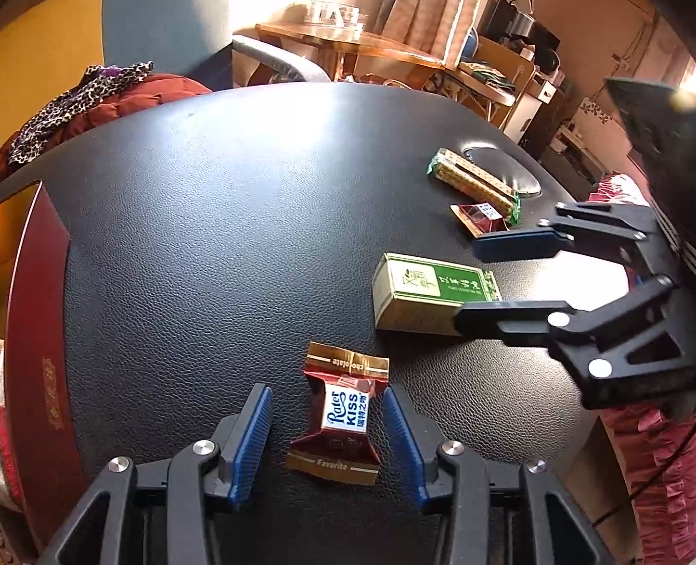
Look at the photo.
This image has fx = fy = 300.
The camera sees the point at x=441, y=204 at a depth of 0.255 m.
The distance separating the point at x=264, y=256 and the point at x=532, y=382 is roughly 0.198 m.
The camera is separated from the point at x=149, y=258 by 0.153 m.
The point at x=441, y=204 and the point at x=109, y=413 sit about 0.287 m from each other.
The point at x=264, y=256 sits 0.173 m from the camera.
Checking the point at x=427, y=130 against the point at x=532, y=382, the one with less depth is the point at x=532, y=382.
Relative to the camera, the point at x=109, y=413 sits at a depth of 0.098 m.
